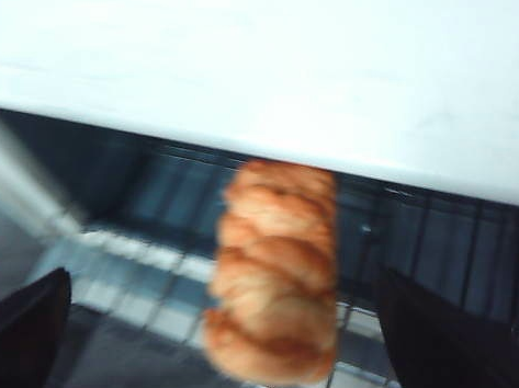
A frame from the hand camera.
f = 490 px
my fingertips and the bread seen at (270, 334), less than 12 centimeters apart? Yep
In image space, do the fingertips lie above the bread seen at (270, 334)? Yep
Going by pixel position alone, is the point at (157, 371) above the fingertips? Nope
